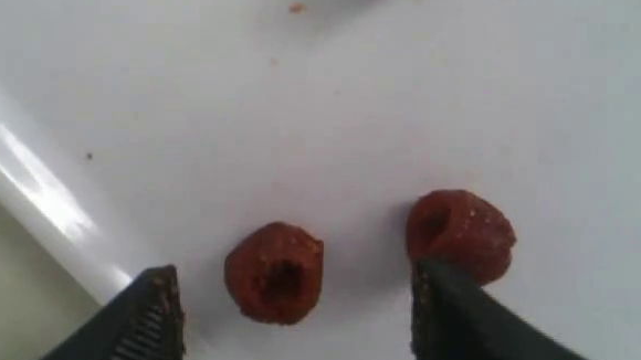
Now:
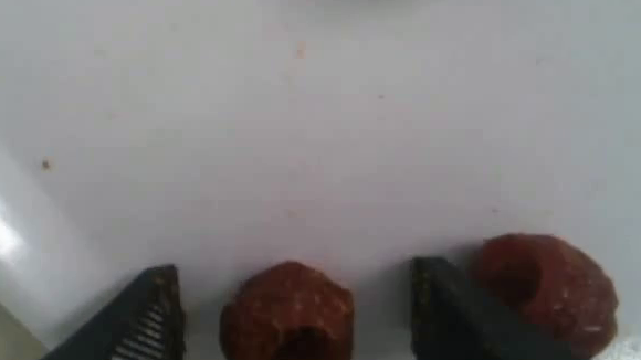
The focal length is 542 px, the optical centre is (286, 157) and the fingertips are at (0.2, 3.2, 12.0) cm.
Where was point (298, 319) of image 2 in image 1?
[280, 254]
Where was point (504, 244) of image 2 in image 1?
[430, 198]
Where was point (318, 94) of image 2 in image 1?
[290, 94]
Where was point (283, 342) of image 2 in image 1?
[270, 271]
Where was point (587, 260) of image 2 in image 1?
[488, 206]
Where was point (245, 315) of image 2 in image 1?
[242, 255]
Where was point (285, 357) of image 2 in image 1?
[273, 290]
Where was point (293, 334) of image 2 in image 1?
[277, 264]
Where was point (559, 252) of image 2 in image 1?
[465, 199]
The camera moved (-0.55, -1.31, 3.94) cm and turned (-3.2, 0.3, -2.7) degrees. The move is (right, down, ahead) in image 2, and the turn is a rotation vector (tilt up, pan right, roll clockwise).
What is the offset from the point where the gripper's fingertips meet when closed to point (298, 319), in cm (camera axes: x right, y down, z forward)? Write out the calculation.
In image 1: (280, 254)
Lens distortion: small
With the camera's turn undone = (280, 254) rotated by (3.2, -0.3, 2.7) degrees = (273, 223)
Parallax in y = 223 - 319 = -96 px
Pixels from centre = 223 - 157 = 66 px
Depth = (focal length * move down - pixels from centre * move ahead) / parallax = (542 * (-1.31) - 66 * 3.94) / (-96) = (-710.02 - 260.04) / (-96) = -970.06 / (-96) = 10.1 cm
Right of the camera = (x - centre x) * depth / focal length = (298 - 286) * 10.1 / 542 = 0.2 cm
Down from the camera = (y - centre y) * depth / focal length = (319 - 157) * 10.1 / 542 = 3.0 cm
From the fingertips = (right, down, depth) - fingertips = (0.2, 3.0, 10.1) - (0.2, 3.2, 12.0) = (0.0, -0.2, -1.9) cm
If I closed now, would that point be between the fingertips? yes
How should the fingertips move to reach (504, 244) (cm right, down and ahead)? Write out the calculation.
In image 1: (430, 198)
Lens distortion: small
With the camera's turn undone = (430, 198) rotated by (3.2, -0.3, 2.7) degrees = (425, 174)
Parallax in x = 425 - 504 = -79 px
Pixels from centre = 425 - 286 = 139 px
Depth = (focal length * move right - pixels from centre * move ahead) / parallax = (542 * (-0.55) - 139 * 3.94) / (-79) = (-298.1 - 547.66) / (-79) = -845.76 / (-79) = 10.7 cm
Right of the camera = (x - centre x) * depth / focal length = (504 - 286) * 10.7 / 542 = 4.3 cm
Down from the camera = (y - centre y) * depth / focal length = (244 - 157) * 10.7 / 542 = 1.7 cm
From the fingertips = (right, down, depth) - fingertips = (4.3, 1.7, 10.7) - (0.2, 3.2, 12.0) = (4.1, -1.5, -1.3) cm
If I closed now, would that point be between the fingertips? no
